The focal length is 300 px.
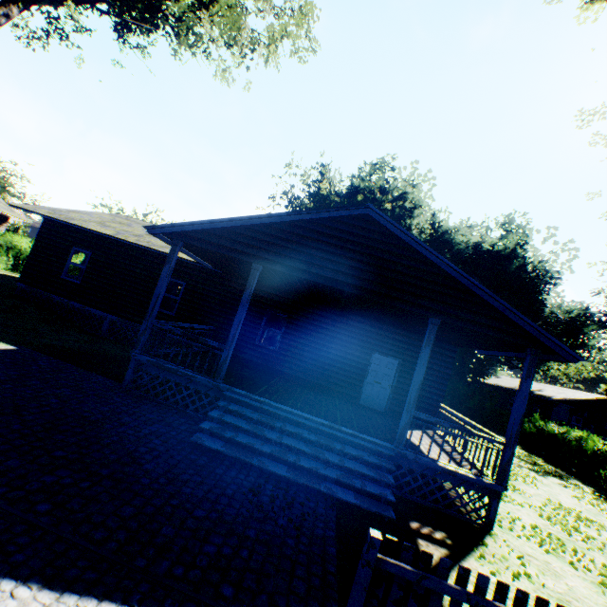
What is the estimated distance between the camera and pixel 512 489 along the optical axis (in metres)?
10.9

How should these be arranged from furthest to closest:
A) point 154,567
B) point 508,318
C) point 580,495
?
point 580,495, point 508,318, point 154,567

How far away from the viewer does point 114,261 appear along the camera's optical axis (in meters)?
14.4

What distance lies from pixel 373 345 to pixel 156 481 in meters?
9.53

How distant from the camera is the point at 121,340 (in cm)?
1447

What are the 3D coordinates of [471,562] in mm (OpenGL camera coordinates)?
(3133, -4828, -5648)

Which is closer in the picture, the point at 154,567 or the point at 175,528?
the point at 154,567

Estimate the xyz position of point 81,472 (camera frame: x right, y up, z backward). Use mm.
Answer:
(-3398, -2586, -4637)

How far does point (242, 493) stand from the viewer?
5.45 m

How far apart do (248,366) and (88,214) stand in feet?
41.4

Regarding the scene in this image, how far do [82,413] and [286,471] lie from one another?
14.8 ft

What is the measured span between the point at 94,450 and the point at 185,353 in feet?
19.8

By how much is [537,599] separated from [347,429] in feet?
16.2

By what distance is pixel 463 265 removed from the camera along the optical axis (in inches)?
1570

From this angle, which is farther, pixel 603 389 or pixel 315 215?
pixel 603 389

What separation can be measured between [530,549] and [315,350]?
8.47 m

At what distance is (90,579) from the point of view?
3.11 m

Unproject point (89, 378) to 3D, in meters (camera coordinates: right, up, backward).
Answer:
(-5.96, -2.10, -8.46)

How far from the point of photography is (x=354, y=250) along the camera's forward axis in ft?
27.2

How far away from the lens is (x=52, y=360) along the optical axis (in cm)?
891

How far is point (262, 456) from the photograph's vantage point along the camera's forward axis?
677 centimetres

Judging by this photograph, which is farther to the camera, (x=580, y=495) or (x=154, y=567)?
(x=580, y=495)

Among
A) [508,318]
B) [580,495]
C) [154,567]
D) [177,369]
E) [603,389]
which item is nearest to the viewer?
[154,567]
